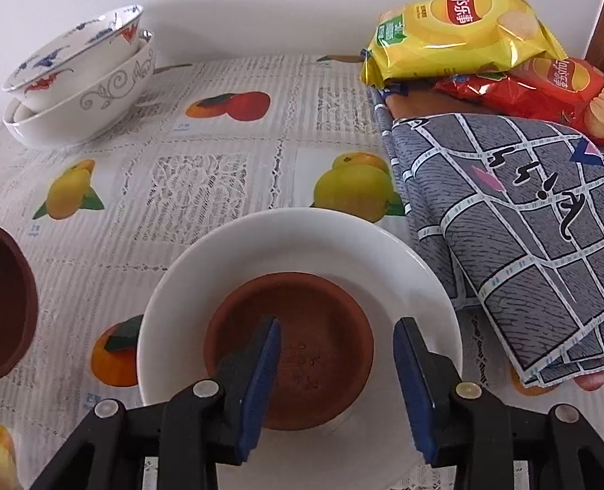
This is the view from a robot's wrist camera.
### Which of these two is further from the camera: the folded grey-and-blue patterned cloth at pixel (540, 240), the red crisp packet at pixel (545, 92)? Answer in a sentence.
Of the folded grey-and-blue patterned cloth at pixel (540, 240) and the red crisp packet at pixel (545, 92), the more remote from the camera is the red crisp packet.

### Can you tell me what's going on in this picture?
A robot gripper with two dark fingers reaches over a white bowl holding a round brown dish, on a fruit-patterned tablecloth with stacked bowls, a folded cloth and snack packets around it.

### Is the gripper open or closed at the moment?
The gripper is open, with its two fingers spread apart.

### Which is the more faraway one, the point at (557, 206) or the point at (343, 421)? Answer in a sentence.
As for the point at (557, 206) and the point at (343, 421), the farther away is the point at (557, 206).

### Depth comparison between the point at (472, 234) and the point at (426, 9): which is farther? Answer in a sentence.
As for the point at (472, 234) and the point at (426, 9), the farther away is the point at (426, 9).

### which of the yellow crisp packet at pixel (463, 31) and the round white ceramic bowl at pixel (199, 273) does the camera see from farther away
Answer in a sentence.
Of the yellow crisp packet at pixel (463, 31) and the round white ceramic bowl at pixel (199, 273), the one sitting further away is the yellow crisp packet.

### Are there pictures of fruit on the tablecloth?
Yes, the tablecloth is printed with fruit.

